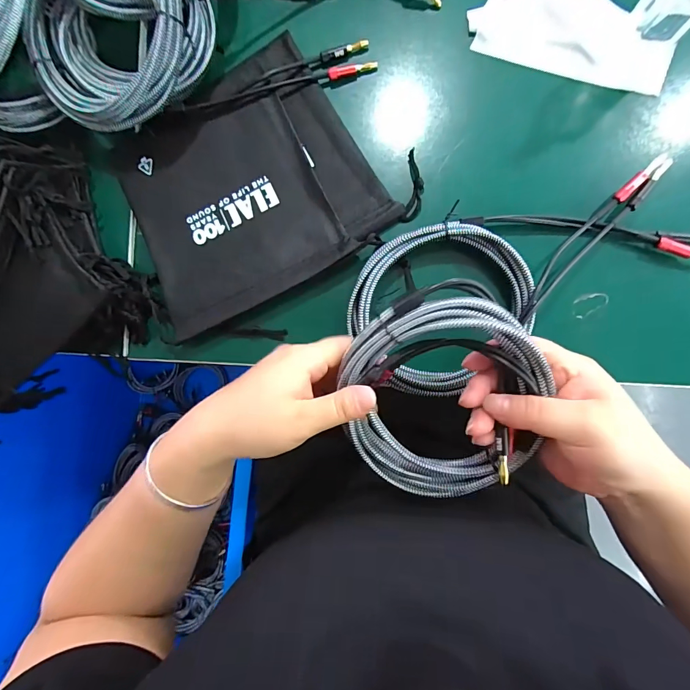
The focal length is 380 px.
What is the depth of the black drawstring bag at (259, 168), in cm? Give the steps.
Edge pixels: (174, 335), (388, 192)
Physical span ≈ 23.8 cm
Apparent span = √((388 - 174)² + (335 - 192)²) = 257 px
Depth = focal length × physical span / apparent span = 380 × 23.8 / 257 = 35.2 cm
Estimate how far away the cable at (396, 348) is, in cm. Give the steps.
Edge pixels: (447, 280), (447, 497)
Physical span ≈ 15.0 cm
Apparent span = 497 - 280 = 217 px
Depth = focal length × physical span / apparent span = 380 × 15.0 / 217 = 26.3 cm
